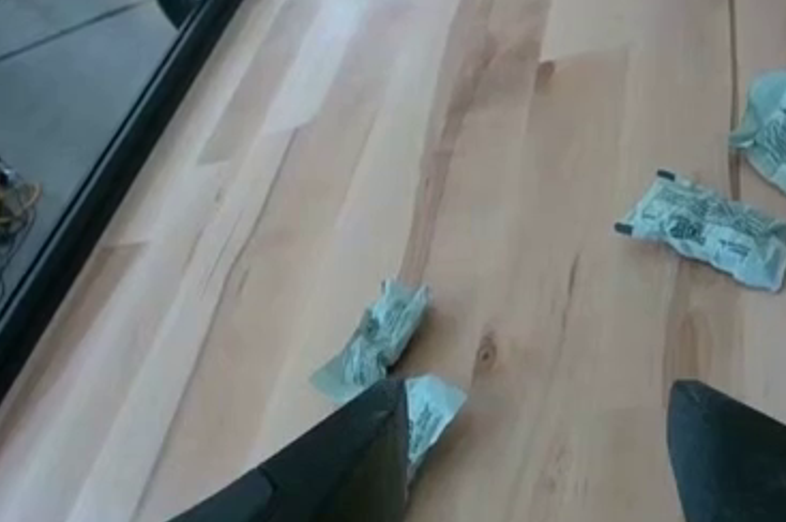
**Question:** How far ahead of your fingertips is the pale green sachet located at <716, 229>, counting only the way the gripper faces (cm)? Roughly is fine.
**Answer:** 11 centimeters

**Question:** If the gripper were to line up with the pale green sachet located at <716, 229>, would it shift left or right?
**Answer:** Right

